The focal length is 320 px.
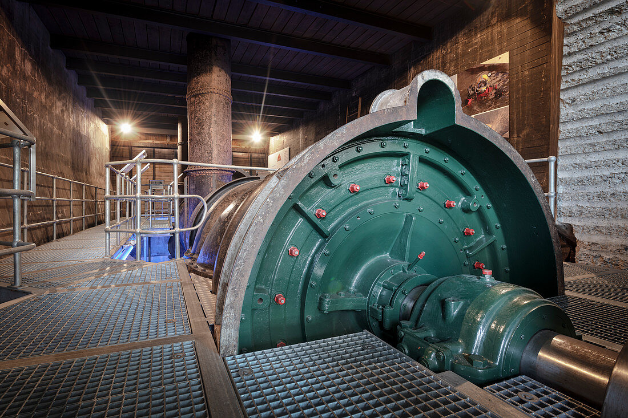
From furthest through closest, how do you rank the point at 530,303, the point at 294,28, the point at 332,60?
the point at 332,60 → the point at 294,28 → the point at 530,303

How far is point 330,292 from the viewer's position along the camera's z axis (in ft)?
5.37

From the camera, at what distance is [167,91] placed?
9922mm

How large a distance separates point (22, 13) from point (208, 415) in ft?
25.1

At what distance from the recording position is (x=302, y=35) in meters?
7.00

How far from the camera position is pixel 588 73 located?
3426 millimetres

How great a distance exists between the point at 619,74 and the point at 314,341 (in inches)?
156

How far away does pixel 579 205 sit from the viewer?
3568 millimetres

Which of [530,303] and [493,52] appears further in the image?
[493,52]

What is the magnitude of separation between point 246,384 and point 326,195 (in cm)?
88

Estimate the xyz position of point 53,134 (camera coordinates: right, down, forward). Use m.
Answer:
(-5.63, -1.62, 7.00)

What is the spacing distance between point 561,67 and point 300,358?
4342 mm

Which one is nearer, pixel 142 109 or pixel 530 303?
pixel 530 303

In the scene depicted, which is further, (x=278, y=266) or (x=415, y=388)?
(x=278, y=266)

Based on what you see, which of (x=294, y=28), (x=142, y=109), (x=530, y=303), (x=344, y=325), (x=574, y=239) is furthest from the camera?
(x=142, y=109)

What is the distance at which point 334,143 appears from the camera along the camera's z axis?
129cm

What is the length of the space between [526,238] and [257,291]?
1.68 m

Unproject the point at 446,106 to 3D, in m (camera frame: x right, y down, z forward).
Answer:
(0.63, -0.49, 1.54)

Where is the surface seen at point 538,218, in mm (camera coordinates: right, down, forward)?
(1320, 54, 1902)

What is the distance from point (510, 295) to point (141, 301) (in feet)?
7.01

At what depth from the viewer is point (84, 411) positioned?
0.97 meters

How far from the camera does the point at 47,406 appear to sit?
1005 mm

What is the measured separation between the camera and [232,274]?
1218mm
